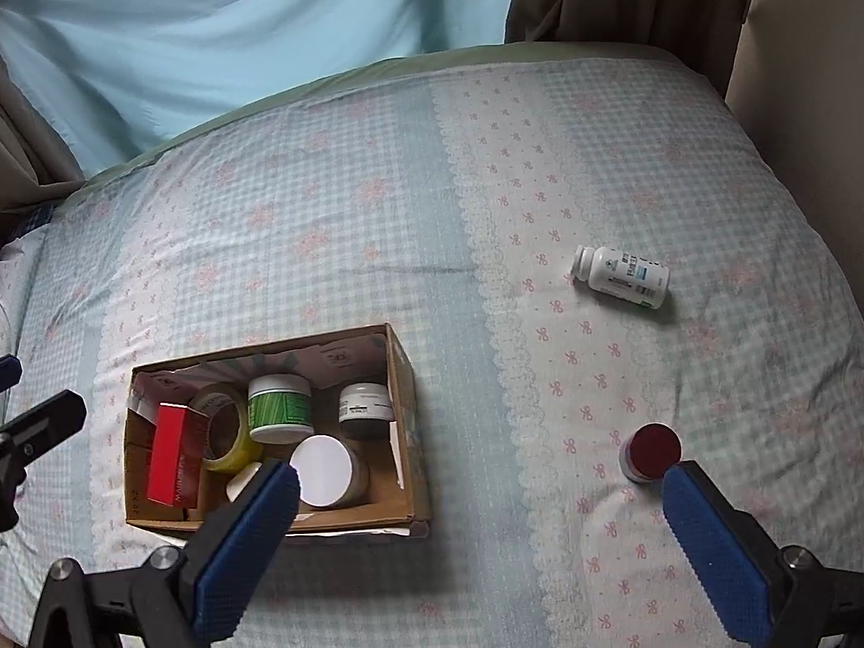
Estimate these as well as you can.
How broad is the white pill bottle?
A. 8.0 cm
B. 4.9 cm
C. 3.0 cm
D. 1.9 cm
B

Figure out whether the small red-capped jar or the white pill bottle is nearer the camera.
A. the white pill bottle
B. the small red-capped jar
B

